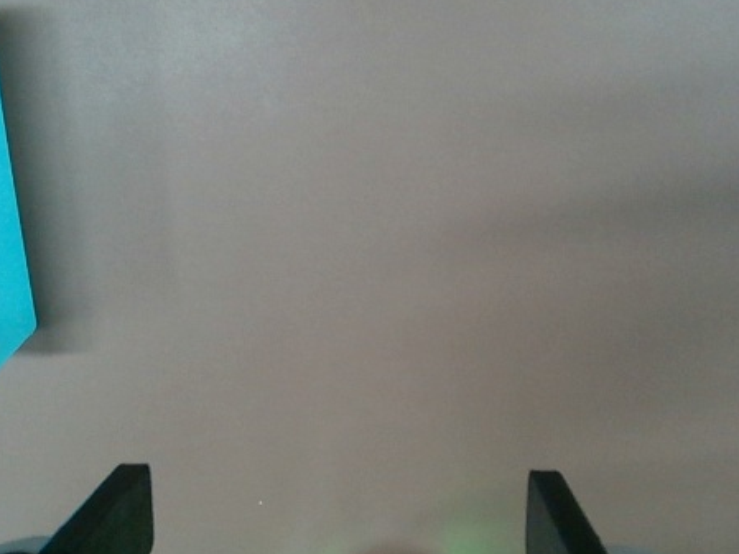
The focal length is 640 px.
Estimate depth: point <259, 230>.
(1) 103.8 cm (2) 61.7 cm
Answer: 2
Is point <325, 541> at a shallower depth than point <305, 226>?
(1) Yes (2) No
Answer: 2
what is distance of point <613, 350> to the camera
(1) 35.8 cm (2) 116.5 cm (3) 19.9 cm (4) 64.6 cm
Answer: 4
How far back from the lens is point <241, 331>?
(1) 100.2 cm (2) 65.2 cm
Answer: 2
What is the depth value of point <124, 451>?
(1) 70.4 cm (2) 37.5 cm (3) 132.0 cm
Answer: 1
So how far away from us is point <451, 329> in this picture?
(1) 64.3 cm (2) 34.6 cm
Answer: 1
